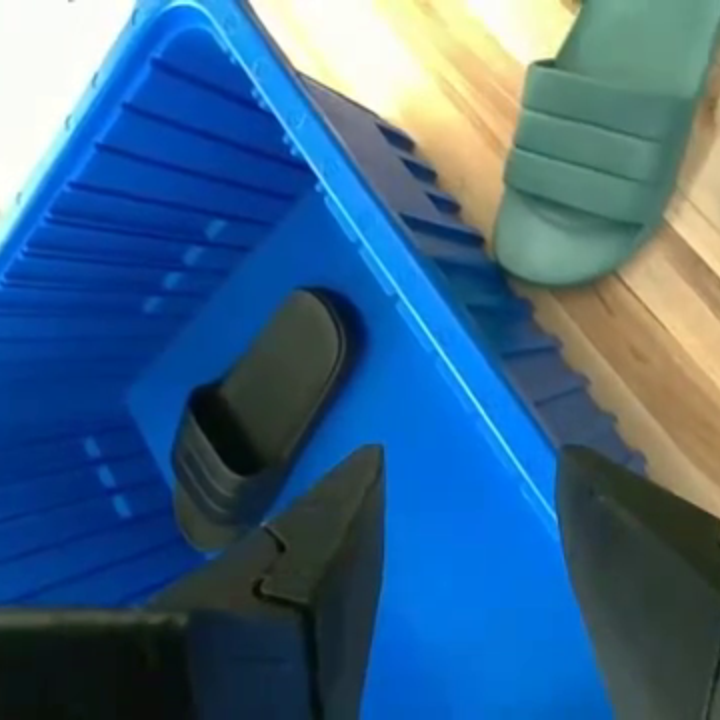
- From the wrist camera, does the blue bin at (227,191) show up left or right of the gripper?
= left
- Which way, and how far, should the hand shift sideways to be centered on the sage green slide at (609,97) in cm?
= 9.3 to the right
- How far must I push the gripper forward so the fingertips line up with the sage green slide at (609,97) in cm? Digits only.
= 30.0
